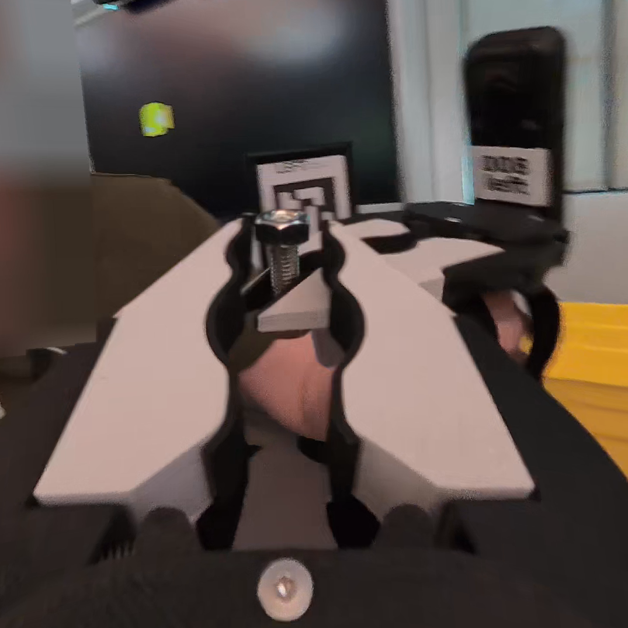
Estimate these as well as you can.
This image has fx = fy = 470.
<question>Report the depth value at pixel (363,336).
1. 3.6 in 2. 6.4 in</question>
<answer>1</answer>
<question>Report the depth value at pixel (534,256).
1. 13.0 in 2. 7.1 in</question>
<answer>2</answer>
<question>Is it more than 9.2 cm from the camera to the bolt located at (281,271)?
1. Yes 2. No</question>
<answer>1</answer>
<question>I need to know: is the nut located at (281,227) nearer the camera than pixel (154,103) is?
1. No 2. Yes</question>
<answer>2</answer>
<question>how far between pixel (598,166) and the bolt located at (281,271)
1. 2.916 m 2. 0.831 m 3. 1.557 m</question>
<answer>1</answer>
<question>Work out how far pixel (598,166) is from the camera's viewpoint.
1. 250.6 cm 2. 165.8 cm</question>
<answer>1</answer>
